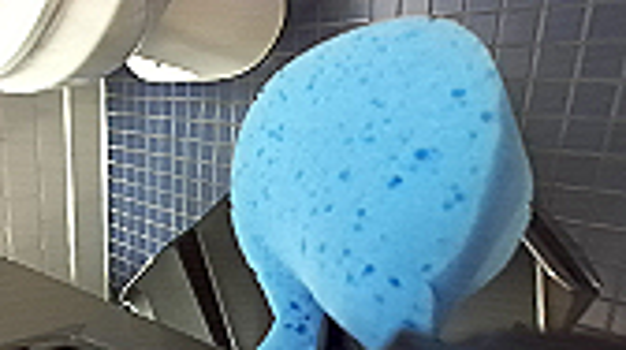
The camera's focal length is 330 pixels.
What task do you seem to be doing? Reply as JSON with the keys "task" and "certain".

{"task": "holding or moving a sponge, perhaps for cleaning", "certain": false}

If you measured straight from the surface at (106,258) to the point at pixel (158,158) with a ruler, what would you get?

0.477 m

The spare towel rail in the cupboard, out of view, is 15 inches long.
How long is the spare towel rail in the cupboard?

15 inches

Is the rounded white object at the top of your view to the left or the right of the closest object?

To the left of it

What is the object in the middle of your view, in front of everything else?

It is a sponge with small holes across its surface.

Would you say the surface at (106,258) lies more than 0.6 m from where the camera is? Yes or no?

yes

Estimate depth: the point at pixel (158,158).

0.939 m

